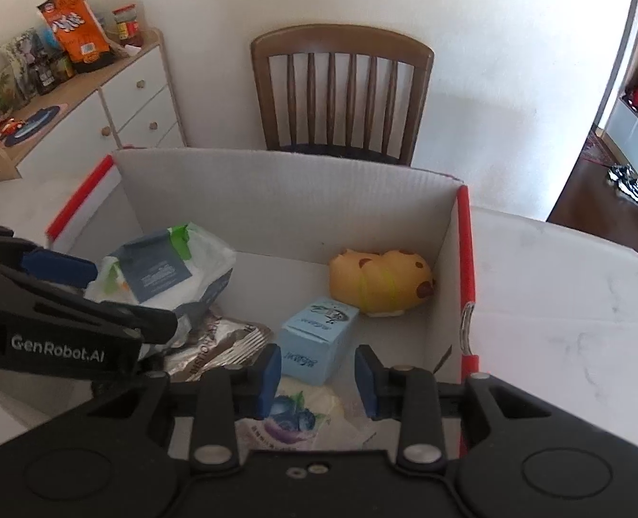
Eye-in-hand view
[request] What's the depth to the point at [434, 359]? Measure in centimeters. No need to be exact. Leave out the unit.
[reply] 21
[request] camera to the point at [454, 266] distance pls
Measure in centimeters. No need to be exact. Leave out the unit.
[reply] 20
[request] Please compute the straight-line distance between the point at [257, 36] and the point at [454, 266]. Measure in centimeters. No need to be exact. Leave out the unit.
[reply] 87
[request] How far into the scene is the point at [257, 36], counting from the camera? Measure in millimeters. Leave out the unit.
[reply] 790
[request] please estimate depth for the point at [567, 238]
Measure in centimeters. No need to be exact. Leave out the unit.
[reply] 32
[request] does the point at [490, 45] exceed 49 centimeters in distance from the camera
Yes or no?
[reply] yes
